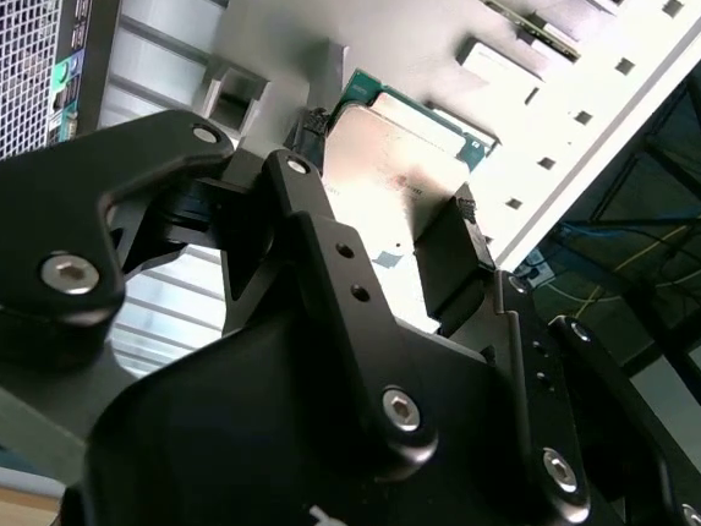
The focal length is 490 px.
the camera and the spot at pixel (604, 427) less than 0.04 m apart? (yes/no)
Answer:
No.
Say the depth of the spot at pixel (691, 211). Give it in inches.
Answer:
I'd say 52.6 in.
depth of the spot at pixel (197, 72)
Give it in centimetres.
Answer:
That's 32.3 cm.
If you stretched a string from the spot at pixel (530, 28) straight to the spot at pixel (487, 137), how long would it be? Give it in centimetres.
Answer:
Somewhere around 7.3 cm.
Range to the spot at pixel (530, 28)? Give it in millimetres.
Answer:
About 290 mm from the camera.
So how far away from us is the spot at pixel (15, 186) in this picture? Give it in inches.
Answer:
That's 2.8 in.
